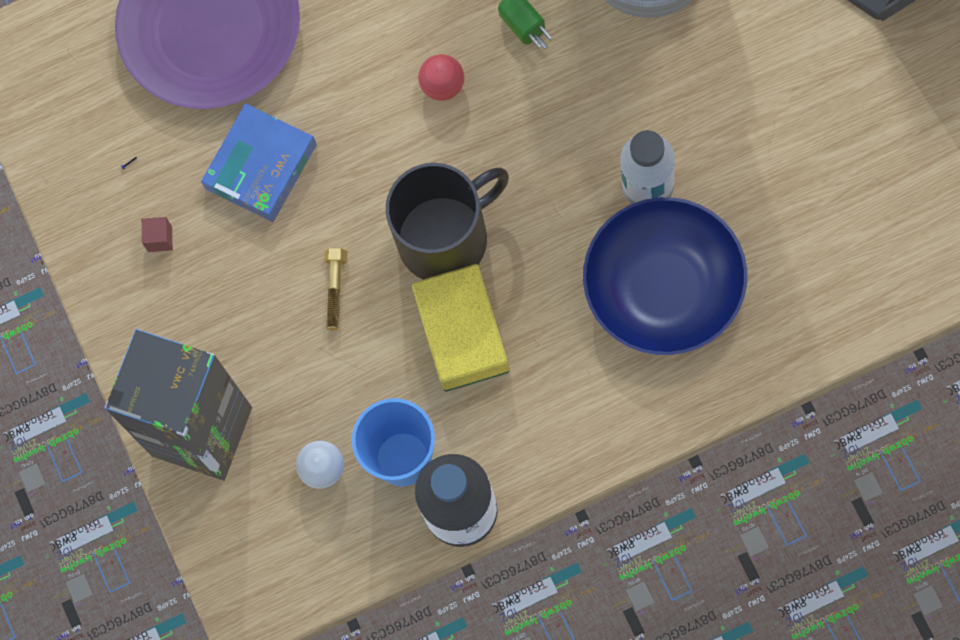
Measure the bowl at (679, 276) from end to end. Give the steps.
Real span ~ 14.6 cm
Opposite edges: (583, 276), (746, 276)
Apparent span = 746 - 583 = 163 px
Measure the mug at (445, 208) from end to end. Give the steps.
Real span ~ 9.9 cm
Opposite edges: (441, 273), (448, 165)
Apparent span = sqrt((448 - 441)**2 + (273 - 165)**2) = 108 px
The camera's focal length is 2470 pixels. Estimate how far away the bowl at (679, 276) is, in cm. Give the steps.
Depth = focal length * real span / apparent span = 2470 * 14.6 / 163 = 221.2 cm
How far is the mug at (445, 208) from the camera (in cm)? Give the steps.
Depth = focal length * real span / apparent span = 2470 * 9.9 / 108 = 226.4 cm
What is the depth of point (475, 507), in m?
2.106
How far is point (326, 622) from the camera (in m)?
2.193
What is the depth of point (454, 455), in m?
2.125
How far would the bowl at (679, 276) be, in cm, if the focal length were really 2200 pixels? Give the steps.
Depth = focal length * real span / apparent span = 2200 * 14.6 / 163 = 197.1 cm
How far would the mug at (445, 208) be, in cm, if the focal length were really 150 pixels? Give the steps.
Depth = focal length * real span / apparent span = 150 * 9.9 / 108 = 13.8 cm
